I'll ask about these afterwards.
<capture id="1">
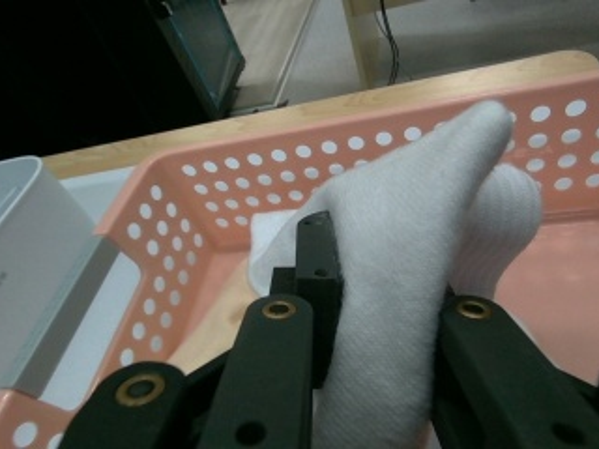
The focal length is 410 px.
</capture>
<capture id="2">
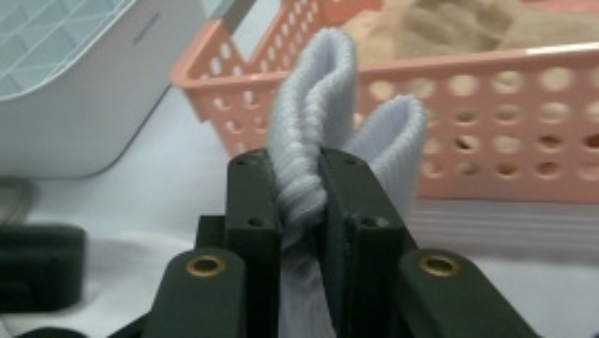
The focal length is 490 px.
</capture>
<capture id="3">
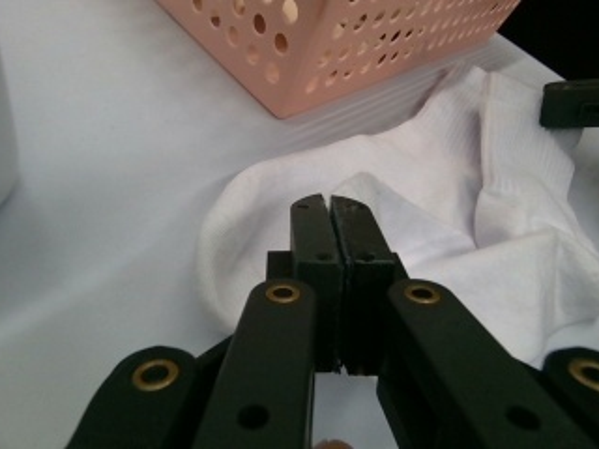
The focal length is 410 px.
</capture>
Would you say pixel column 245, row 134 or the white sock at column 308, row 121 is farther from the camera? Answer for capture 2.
Pixel column 245, row 134 is the more distant one.

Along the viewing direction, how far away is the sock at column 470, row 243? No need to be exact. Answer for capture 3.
Approximately 193 millimeters.

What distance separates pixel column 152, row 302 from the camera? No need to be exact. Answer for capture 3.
I'd estimate 135 millimeters.

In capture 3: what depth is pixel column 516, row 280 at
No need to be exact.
175 millimeters from the camera.

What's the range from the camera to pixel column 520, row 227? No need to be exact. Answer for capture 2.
About 216 millimeters.

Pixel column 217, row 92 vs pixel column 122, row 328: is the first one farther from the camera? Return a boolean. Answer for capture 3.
true

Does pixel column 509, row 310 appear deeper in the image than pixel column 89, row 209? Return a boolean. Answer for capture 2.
false

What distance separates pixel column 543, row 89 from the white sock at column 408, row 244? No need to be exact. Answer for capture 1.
I'd say 154 millimeters.

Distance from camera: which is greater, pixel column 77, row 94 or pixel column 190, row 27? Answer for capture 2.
I'd go with pixel column 190, row 27.

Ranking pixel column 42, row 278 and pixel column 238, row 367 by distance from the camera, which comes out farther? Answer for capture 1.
Pixel column 42, row 278 is the more distant one.

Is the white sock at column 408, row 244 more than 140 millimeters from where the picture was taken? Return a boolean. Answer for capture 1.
false

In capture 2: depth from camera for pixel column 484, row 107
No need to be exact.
191 millimeters, roughly.

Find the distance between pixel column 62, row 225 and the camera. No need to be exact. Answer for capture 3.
That's 140 millimeters.

